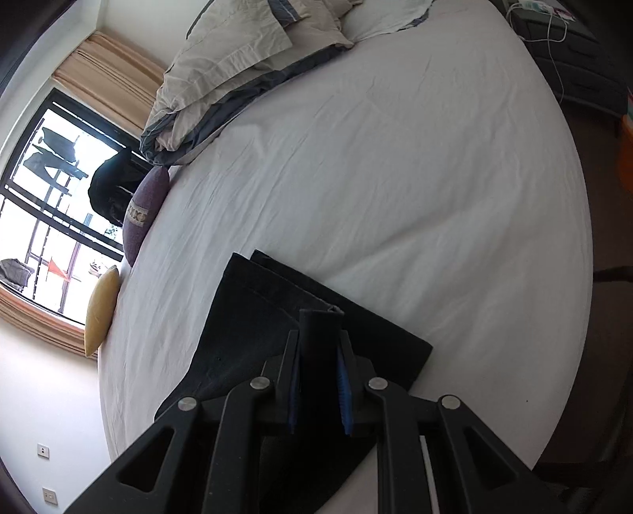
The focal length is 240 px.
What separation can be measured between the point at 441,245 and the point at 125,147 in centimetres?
277.3

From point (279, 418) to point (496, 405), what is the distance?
0.11 metres

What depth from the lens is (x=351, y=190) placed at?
0.687ft

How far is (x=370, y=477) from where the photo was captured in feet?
0.35

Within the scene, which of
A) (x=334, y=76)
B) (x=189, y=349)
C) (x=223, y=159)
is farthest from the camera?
(x=223, y=159)

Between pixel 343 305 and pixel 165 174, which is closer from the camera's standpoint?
pixel 343 305

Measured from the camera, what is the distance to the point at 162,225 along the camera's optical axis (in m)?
0.64

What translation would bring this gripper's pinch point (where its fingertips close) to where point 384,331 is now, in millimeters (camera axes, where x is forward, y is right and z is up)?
(6, 39, 3)

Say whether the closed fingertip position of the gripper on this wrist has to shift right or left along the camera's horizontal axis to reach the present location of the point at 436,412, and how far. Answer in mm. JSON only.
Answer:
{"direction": "right", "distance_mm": 39}

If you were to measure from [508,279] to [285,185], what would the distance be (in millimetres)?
248

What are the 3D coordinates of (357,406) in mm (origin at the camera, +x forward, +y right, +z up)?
(71, 14, -44)

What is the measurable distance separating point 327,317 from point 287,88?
0.67 m

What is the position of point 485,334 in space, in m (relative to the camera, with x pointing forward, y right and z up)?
(0.106, 0.093, -0.033)

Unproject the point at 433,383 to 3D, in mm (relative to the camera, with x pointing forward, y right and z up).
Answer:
(113, 65, -61)

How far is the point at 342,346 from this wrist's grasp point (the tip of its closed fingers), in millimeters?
30

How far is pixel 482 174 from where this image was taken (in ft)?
0.45

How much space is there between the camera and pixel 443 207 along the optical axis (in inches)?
5.92

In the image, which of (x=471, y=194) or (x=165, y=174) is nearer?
(x=471, y=194)

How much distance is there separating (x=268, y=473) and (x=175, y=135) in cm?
102.3

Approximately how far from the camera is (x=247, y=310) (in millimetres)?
206

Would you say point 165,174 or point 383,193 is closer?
point 383,193

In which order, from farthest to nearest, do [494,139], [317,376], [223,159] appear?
1. [223,159]
2. [494,139]
3. [317,376]

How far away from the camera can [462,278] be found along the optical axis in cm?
12.6

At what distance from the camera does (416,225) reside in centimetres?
15.8

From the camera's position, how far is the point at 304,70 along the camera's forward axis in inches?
20.85

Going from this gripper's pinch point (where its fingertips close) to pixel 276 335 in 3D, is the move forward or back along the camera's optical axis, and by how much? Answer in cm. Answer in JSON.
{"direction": "forward", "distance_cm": 5.0}

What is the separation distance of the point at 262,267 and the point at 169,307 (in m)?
0.24
